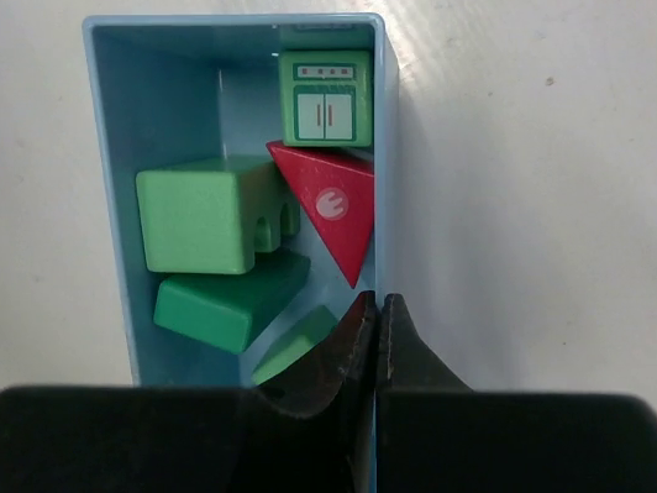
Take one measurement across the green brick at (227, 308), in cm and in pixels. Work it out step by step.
True size ≈ 4.7 cm
Opposite edges: (158, 326), (296, 292)
Size in the image = √((296 − 158)² + (326 − 292)²) = 142 px
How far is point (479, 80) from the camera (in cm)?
18.5
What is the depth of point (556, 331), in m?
0.211
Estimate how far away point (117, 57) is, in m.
0.131
